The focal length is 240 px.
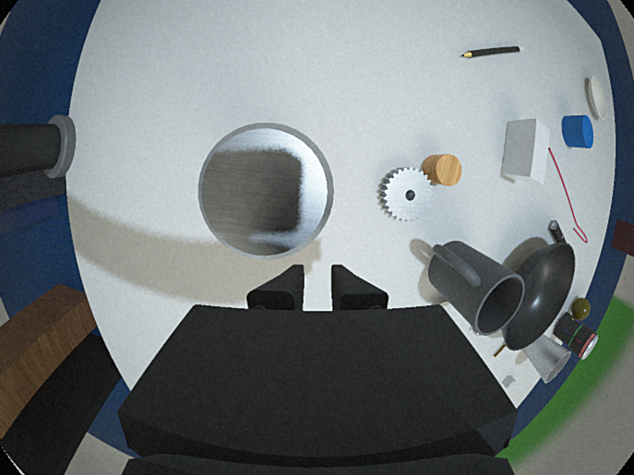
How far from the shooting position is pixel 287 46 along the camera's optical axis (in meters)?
0.180

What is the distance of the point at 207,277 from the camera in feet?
0.806

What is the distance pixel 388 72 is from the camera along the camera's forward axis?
0.192 m

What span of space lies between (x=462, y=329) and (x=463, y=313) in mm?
151

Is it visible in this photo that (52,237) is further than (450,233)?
Yes

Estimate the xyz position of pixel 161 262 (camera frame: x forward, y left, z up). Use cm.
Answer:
(23.8, 18.4, -3.0)

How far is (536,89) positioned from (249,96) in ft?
1.297

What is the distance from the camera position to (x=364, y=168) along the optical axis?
221 millimetres

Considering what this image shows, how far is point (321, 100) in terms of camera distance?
20.0 centimetres

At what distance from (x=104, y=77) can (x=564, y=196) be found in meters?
0.705

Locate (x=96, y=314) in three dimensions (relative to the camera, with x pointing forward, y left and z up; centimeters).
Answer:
(25.7, 36.4, -12.7)

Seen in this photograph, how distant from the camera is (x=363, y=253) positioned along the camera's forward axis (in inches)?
9.71

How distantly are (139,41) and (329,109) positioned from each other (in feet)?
0.835

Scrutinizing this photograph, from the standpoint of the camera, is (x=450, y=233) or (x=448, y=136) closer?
(x=448, y=136)

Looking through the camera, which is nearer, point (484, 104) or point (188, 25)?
point (188, 25)

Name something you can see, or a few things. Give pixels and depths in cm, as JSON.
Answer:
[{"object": "gear", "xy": [413, 195], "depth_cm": 21.6}, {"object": "mug", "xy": [480, 288], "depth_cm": 16.9}, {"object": "cap", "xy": [443, 302], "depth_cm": 25.9}, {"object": "can", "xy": [266, 191], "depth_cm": 11.5}, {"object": "pen", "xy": [493, 51], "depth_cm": 17.1}, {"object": "block", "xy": [526, 150], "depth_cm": 18.2}]

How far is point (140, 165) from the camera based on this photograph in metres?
0.204

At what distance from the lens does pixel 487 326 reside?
7.22 inches
